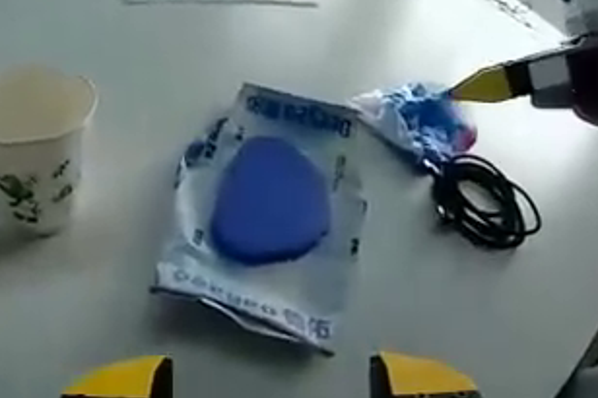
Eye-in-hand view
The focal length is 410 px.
### If things can only be pushed rightward in the camera's view, which of the paper cup at (24,121) or the blue tissue pack at (266,222) should be pushed to widen the gap between them?
A. the blue tissue pack
B. the paper cup
A. the blue tissue pack

### If someone meant to list the paper cup at (24,121) and the blue tissue pack at (266,222) from right to left but mistakenly went left to right, which would they name first, the blue tissue pack at (266,222) or the paper cup at (24,121)?
A. the blue tissue pack
B. the paper cup
B. the paper cup

